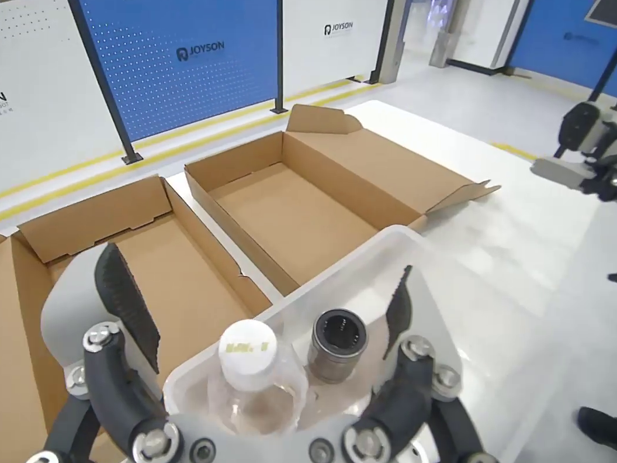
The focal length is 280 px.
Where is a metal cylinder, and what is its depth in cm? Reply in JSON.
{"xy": [339, 333], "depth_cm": 27.9}
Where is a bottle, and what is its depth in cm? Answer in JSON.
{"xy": [259, 380], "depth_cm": 13.0}
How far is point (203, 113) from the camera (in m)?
2.415
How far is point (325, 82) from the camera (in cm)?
317.0
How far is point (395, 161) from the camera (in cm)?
56.8
